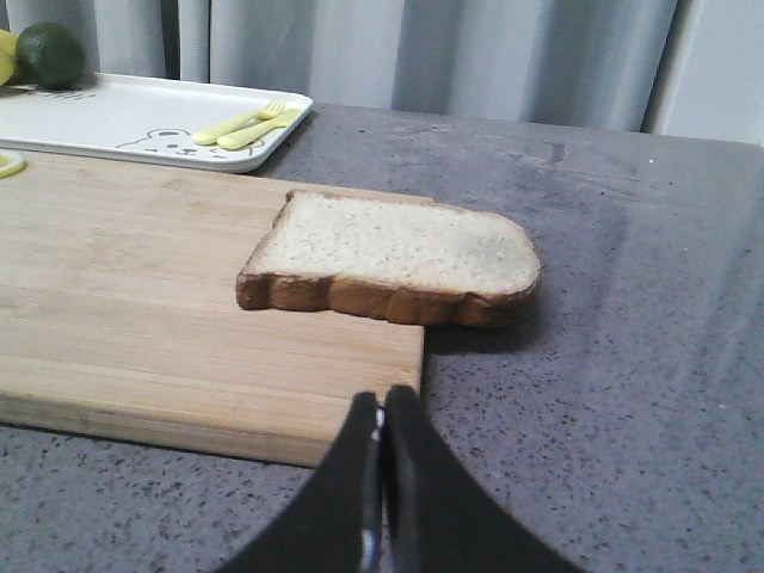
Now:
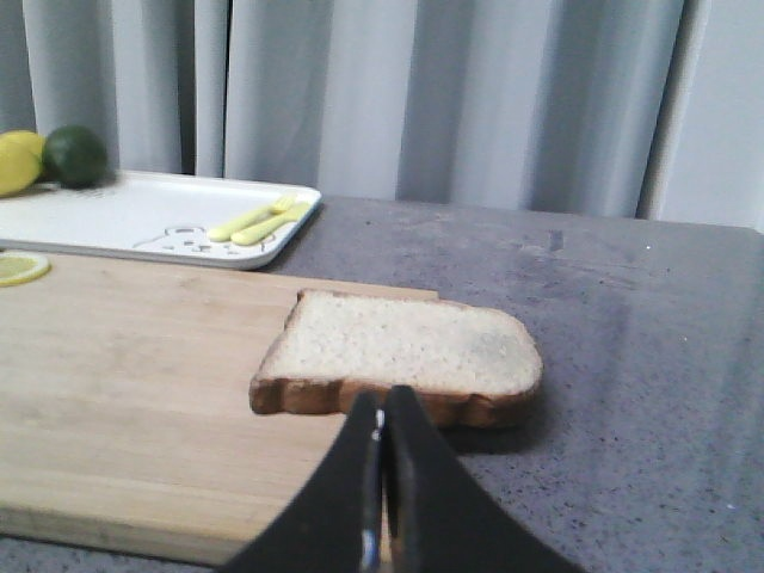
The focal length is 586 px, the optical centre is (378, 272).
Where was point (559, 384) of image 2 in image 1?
[555, 290]
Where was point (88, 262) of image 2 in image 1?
[66, 160]
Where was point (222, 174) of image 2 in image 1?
[208, 79]
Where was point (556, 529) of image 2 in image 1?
[547, 423]
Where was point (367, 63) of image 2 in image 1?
out of view
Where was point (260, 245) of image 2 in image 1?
[248, 149]
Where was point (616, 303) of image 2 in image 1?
[616, 214]
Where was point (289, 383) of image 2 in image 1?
[277, 279]
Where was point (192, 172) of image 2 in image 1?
[176, 76]
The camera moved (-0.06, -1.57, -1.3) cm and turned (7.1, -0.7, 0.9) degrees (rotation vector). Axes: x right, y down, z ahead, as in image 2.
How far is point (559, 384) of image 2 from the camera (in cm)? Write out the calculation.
In image 1: (555, 290)
Lens distortion: small
Corrected for the turn = (555, 290) rotated by (-7.1, 0.7, -0.9) degrees = (566, 361)
Parallax in y = 361 − 384 = -23 px
Pixels from centre = 361 − 272 = 89 px
Depth = (focal length × move down − pixels from centre × move ahead) / parallax = (586 × (-1.57) − 89 × (-1.3)) / (-23) = (-920.02 − (-115.7)) / (-23) = -804.32 / (-23) = 35.0 cm
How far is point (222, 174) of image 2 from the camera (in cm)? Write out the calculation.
In image 1: (208, 79)
Lens distortion: small
Corrected for the turn = (208, 79) rotated by (-7.1, 0.7, -0.9) degrees = (219, 160)
Parallax in y = 160 − 174 = -14 px
Pixels from centre = 160 − 272 = -112 px
Depth = (focal length × move down − pixels from centre × move ahead) / parallax = (586 × (-1.57) − (-112) × (-1.3)) / (-14) = (-920.02 − 145.6) / (-14) = -1065.62 / (-14) = 76.1 cm
